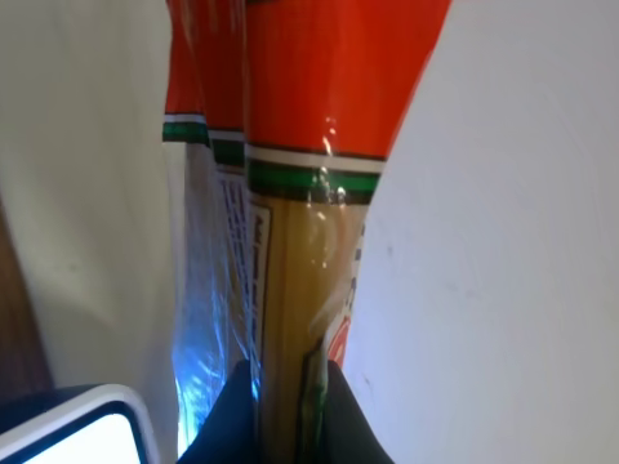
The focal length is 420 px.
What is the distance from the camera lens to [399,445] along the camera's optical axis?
22.9cm

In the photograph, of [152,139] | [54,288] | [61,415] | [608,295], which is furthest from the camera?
[54,288]

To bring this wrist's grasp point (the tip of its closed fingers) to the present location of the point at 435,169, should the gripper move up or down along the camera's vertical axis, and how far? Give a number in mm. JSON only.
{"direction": "up", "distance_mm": 65}

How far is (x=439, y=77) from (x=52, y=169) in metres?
0.230

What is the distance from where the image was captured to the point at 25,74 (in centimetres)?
24.7

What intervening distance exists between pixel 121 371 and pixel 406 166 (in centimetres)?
21.3

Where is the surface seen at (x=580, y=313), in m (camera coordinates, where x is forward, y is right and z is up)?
(0.204, 0.128, -0.039)

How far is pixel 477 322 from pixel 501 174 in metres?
0.073

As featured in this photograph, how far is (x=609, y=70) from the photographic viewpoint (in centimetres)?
18.9

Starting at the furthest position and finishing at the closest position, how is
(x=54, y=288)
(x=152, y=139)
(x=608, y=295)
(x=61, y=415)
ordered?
(x=54, y=288) > (x=152, y=139) > (x=608, y=295) > (x=61, y=415)

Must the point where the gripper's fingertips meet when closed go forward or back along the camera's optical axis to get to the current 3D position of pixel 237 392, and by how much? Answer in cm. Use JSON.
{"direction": "back", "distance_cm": 1.9}

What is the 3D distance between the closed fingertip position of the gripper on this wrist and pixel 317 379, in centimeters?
3.3

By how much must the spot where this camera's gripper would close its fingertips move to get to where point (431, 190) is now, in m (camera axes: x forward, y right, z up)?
(0.113, 0.065, 0.055)

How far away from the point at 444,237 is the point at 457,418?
9.5 cm

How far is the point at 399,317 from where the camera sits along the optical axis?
0.219 metres

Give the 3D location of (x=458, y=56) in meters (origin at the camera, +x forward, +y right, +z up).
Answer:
(0.199, 0.069, 0.082)

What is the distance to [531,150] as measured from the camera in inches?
7.81

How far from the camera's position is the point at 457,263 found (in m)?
0.210

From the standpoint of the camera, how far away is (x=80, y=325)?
0.855 feet

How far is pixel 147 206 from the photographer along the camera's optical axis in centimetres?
24.3

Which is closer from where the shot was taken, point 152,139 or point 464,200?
point 464,200

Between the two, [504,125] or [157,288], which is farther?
[157,288]

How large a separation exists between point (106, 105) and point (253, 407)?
0.747 feet

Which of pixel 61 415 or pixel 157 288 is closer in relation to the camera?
pixel 61 415

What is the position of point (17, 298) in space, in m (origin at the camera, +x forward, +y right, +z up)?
(0.250, -0.183, -0.042)

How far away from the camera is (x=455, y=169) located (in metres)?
0.205

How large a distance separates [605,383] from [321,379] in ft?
0.666
